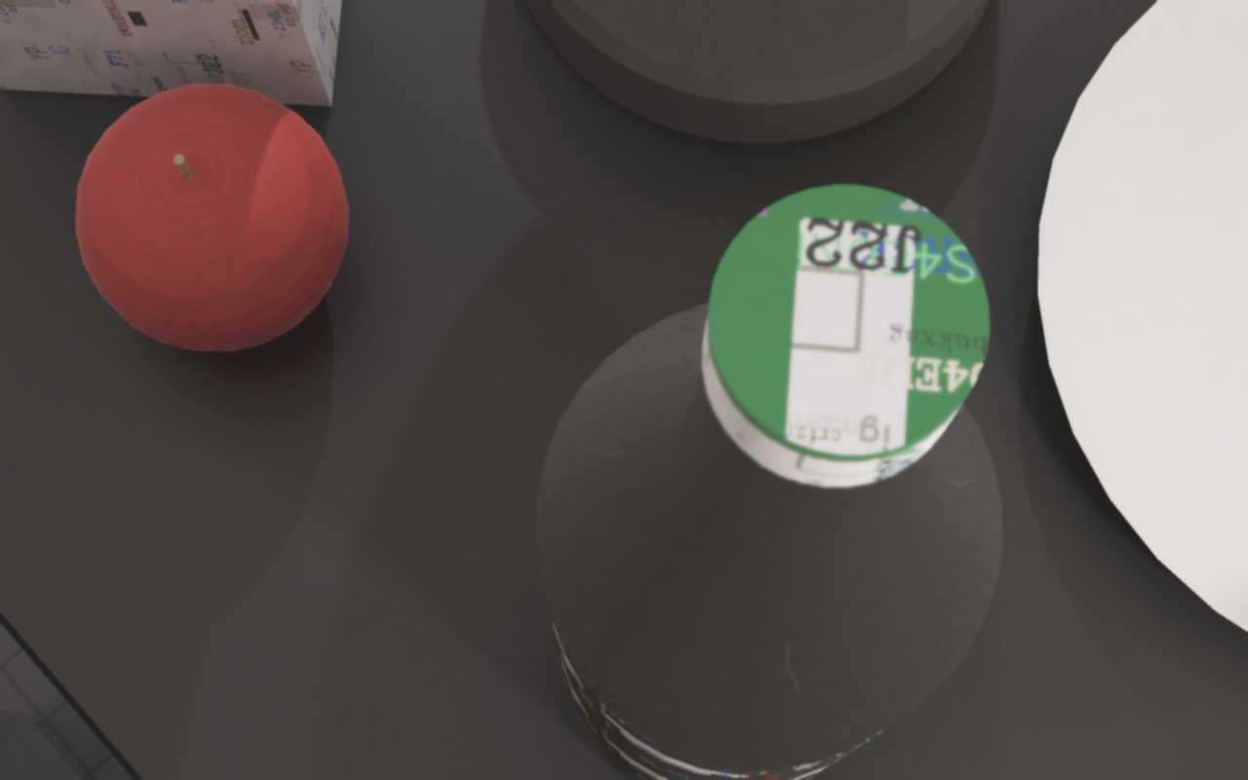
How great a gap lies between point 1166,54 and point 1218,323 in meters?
0.072

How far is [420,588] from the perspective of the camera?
507 millimetres

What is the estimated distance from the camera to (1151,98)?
0.524m

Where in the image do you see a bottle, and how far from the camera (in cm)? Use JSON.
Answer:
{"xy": [778, 500], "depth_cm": 23.9}

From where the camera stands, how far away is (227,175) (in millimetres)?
470

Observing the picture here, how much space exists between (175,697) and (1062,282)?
0.248 m

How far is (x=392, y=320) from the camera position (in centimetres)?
52.5

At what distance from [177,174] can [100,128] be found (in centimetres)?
8.0

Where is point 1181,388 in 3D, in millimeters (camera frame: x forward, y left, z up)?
(513, -144, 0)

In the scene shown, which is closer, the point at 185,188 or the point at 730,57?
the point at 185,188

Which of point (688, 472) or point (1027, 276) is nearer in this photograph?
point (688, 472)

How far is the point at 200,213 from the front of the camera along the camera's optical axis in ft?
1.536

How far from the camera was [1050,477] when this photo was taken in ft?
1.690

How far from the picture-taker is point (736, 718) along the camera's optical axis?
30.5 centimetres

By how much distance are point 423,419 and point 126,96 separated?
123mm

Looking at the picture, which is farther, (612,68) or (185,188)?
(612,68)

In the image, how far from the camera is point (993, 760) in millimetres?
497

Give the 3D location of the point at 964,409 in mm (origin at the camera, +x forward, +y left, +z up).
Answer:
(325, -56, -3)
